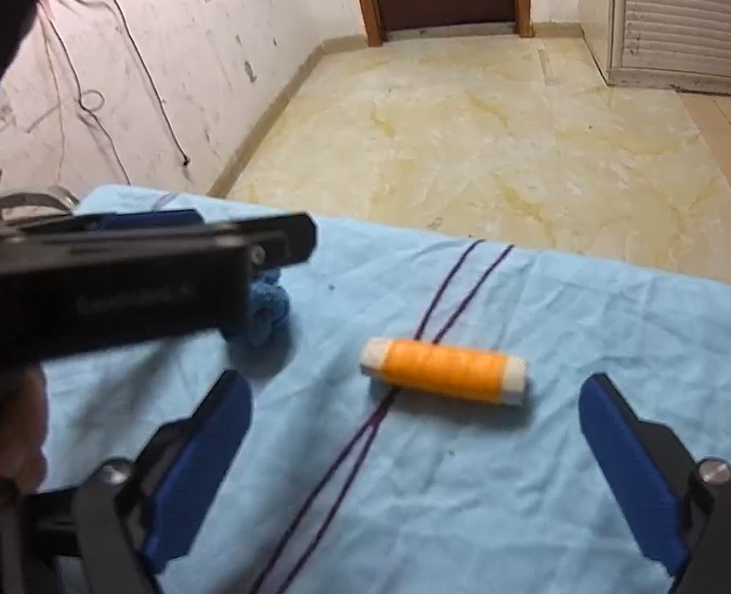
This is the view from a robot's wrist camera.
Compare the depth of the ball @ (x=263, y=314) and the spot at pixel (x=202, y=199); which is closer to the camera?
ball @ (x=263, y=314)
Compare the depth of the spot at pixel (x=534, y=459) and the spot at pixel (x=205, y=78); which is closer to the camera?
spot at pixel (x=534, y=459)
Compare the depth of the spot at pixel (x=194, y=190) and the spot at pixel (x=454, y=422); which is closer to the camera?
spot at pixel (x=454, y=422)
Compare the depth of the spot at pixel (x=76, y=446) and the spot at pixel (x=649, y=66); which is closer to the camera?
spot at pixel (x=76, y=446)
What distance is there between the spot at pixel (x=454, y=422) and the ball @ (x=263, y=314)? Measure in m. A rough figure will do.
0.09
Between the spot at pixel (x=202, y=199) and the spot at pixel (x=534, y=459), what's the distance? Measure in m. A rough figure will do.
0.24
